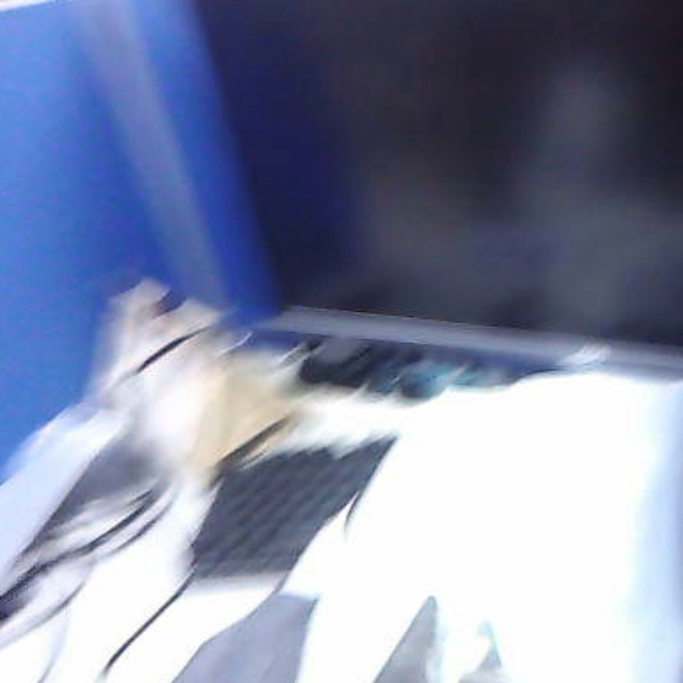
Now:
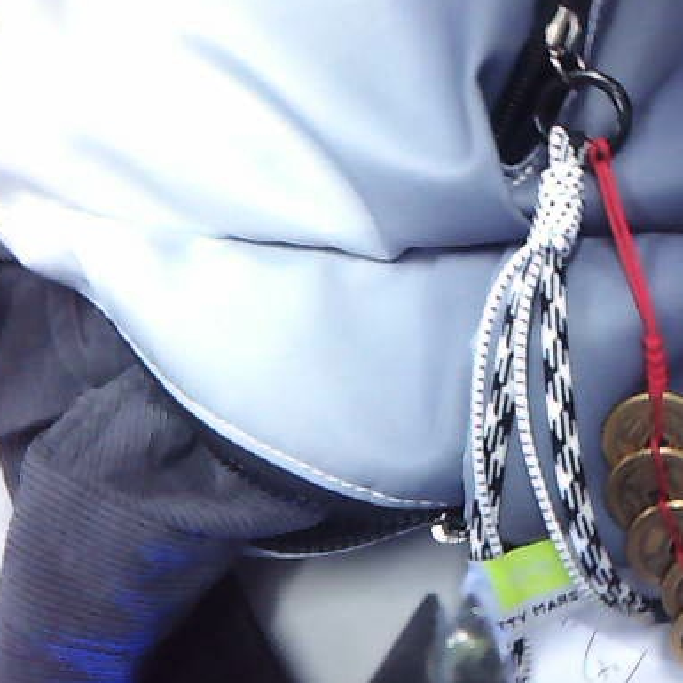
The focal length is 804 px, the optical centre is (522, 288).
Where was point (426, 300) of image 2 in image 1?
out of view
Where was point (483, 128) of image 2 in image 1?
out of view
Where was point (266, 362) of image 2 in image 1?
out of view
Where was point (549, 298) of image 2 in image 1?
out of view
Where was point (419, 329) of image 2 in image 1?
out of view
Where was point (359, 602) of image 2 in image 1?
out of view
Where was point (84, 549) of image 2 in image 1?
out of view
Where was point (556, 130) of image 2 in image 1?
out of view
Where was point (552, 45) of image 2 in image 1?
out of view
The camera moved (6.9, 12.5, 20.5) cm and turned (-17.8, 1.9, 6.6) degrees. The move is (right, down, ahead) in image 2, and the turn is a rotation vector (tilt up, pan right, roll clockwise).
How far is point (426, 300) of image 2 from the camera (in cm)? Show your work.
Same point in image 1: out of view, so can't triangulate
Depth by eye ≈ 20.4 cm
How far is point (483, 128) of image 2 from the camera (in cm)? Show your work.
Same point in image 1: out of view, so can't triangulate
Depth by eye ≈ 18.5 cm
